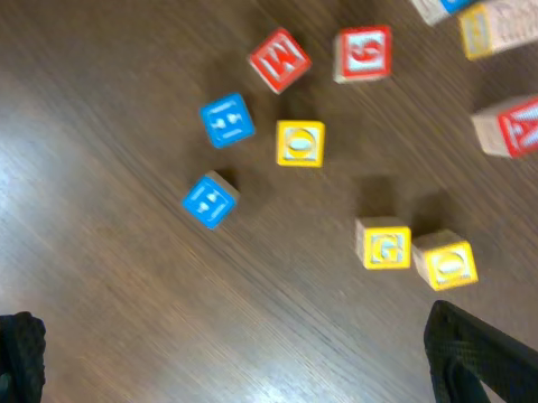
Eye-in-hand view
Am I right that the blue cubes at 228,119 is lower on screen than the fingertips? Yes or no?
No.
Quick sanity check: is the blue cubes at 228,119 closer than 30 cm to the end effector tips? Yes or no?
Yes.
